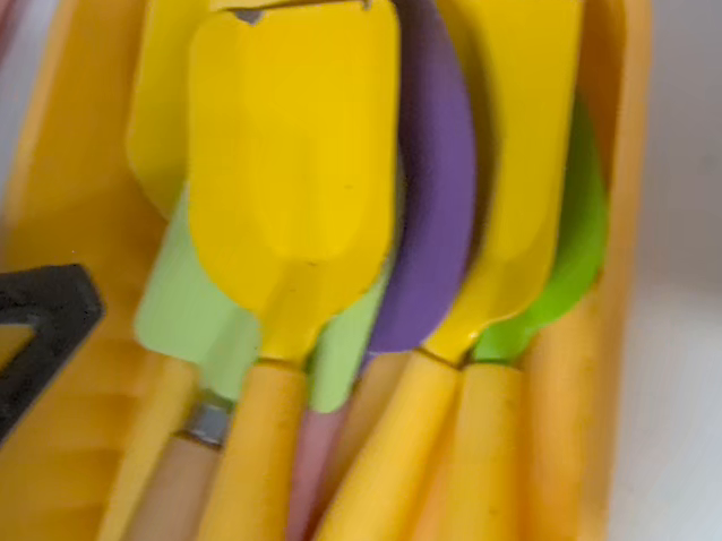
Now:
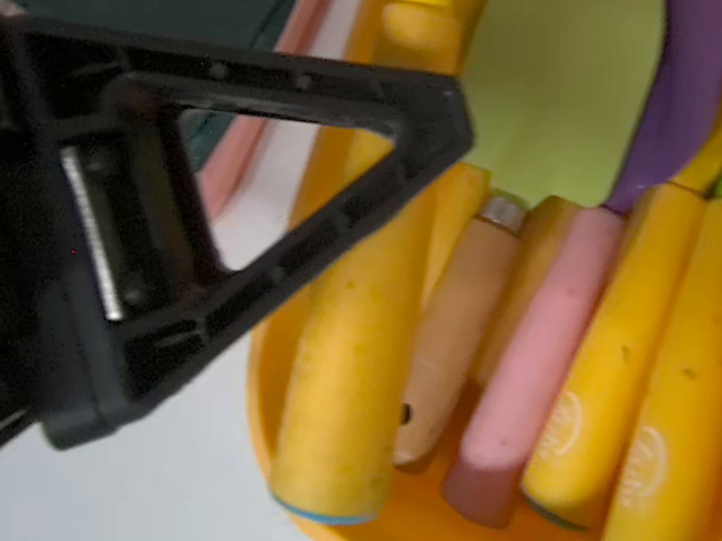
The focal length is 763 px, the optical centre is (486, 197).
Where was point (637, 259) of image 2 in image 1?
[379, 443]
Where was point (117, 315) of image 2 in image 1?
moved
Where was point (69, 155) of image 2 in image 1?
moved
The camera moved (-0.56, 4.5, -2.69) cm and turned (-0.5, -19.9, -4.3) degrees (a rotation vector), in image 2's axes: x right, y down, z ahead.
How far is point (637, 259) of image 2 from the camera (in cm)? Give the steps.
In image 1: (379, 443)
Lens distortion: small, but non-square pixels can throw off triangulation
Estimated depth ≈ 23.4 cm
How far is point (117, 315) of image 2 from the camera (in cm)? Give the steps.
In image 1: it moved, so can't triangulate
Estimated depth ≈ 12.0 cm
